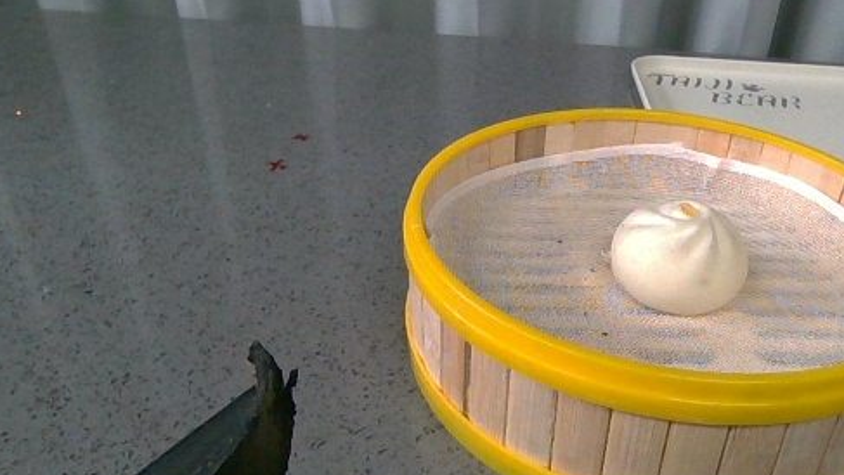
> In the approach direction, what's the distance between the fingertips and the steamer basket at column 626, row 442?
Approx. 78 mm
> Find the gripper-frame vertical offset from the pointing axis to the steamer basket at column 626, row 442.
Down: 88 mm
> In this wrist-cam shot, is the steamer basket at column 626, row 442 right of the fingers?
Yes
